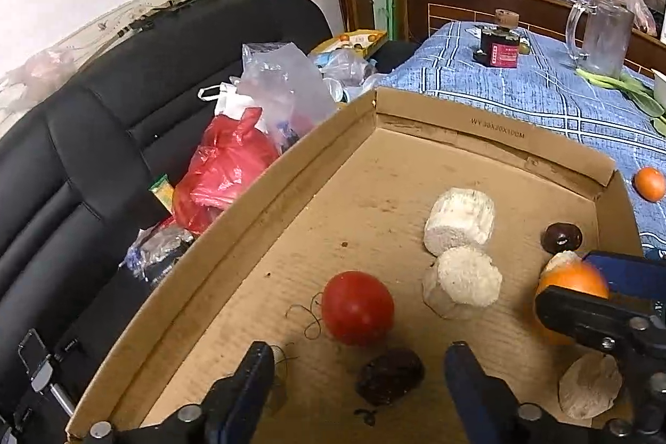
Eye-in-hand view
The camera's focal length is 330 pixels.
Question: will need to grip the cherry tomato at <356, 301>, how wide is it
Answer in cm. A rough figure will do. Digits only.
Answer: 3

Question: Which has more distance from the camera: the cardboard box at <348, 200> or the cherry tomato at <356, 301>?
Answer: cardboard box

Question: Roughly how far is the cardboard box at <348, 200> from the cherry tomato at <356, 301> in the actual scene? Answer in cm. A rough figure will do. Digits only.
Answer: 10

